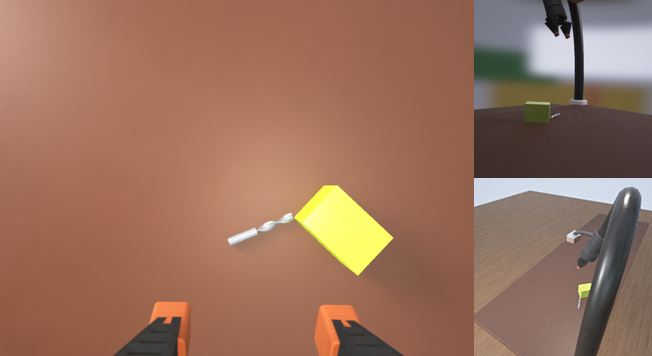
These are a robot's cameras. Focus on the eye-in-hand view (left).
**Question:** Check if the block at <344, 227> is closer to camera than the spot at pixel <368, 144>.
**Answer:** Yes

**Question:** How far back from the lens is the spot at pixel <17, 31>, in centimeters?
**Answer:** That's 37.4 centimeters.

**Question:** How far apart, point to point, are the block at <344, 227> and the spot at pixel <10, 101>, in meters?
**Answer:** It's about 0.370 meters.

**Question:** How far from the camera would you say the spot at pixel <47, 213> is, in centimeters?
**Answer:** Maybe 36.7 centimeters.

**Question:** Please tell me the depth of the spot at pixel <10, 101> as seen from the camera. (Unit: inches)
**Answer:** Its depth is about 14.6 inches.

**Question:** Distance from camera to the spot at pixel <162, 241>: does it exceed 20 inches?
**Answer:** No

